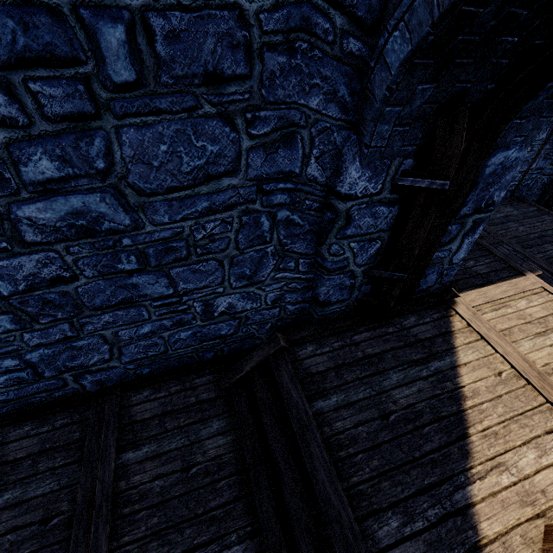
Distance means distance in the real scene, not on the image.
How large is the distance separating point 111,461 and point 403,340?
384 cm

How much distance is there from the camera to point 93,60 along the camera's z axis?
64.9 inches

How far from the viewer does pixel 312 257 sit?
3.31 metres

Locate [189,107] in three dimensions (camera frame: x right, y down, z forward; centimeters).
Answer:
(-61, -119, 196)

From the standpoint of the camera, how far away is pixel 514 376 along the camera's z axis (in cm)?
342

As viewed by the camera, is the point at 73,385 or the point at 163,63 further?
the point at 73,385

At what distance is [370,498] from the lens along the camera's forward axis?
8.26 feet

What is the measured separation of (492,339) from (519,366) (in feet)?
1.39

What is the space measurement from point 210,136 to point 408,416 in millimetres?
3393

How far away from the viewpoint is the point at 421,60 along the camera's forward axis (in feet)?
5.90

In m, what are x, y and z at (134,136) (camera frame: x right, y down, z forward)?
(-1.01, -0.99, 1.97)

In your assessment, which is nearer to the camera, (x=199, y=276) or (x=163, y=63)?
(x=163, y=63)

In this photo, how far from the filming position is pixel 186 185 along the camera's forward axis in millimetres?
2303

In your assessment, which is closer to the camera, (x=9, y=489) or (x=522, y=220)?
(x=9, y=489)

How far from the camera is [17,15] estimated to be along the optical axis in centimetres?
145

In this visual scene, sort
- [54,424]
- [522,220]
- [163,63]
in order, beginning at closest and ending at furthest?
[163,63], [54,424], [522,220]

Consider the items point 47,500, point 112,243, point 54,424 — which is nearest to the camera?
point 112,243

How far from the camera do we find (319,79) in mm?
2086

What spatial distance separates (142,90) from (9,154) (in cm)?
96

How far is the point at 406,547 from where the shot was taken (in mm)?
2287

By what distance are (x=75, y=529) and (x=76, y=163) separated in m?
3.40

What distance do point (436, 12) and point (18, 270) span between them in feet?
11.3

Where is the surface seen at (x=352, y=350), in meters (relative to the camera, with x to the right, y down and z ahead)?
(1.01, 0.97, 3.64)
